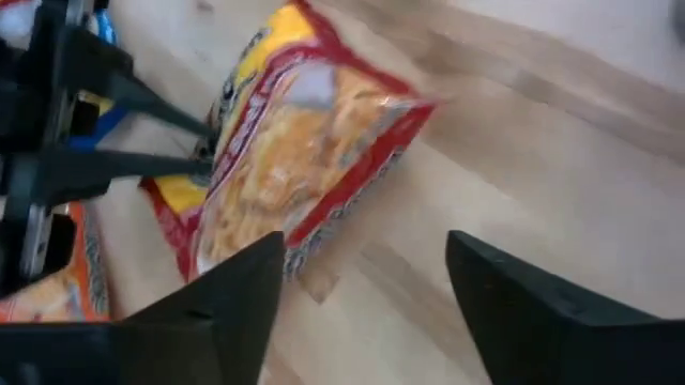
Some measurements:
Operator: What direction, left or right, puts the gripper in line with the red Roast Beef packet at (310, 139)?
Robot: The red Roast Beef packet at (310, 139)? left.
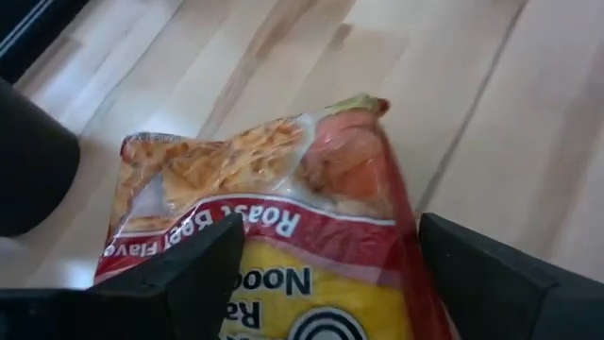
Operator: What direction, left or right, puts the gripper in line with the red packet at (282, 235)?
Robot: The red packet at (282, 235)? left.
